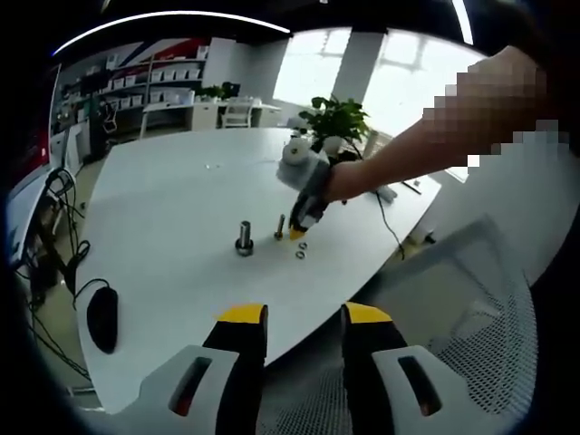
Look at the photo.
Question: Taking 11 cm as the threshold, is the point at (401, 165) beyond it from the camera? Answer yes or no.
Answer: yes

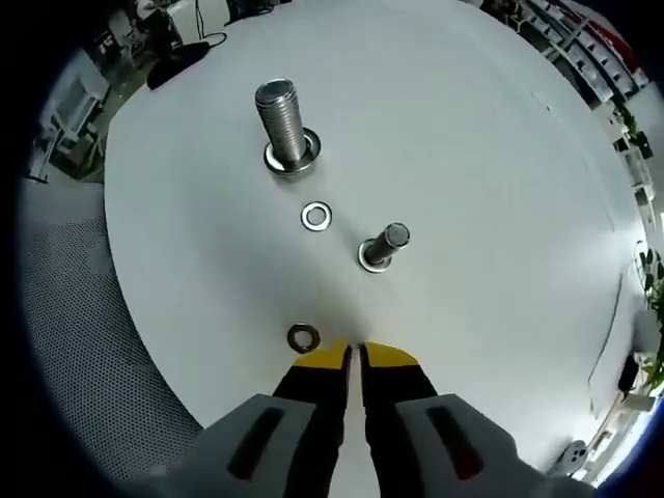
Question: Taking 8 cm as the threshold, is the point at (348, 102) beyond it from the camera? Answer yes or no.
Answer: yes

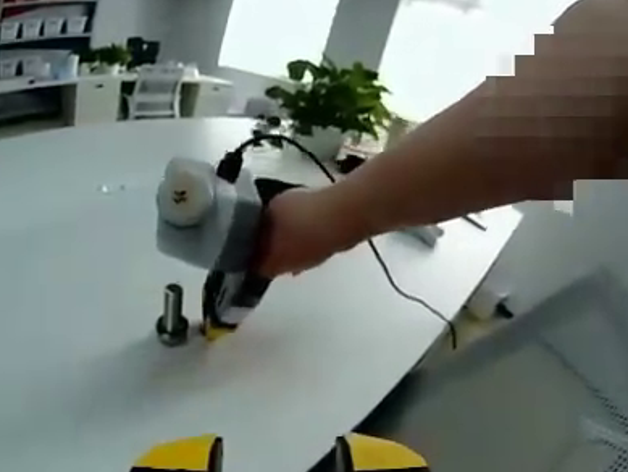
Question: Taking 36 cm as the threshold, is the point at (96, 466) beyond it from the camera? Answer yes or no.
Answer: no

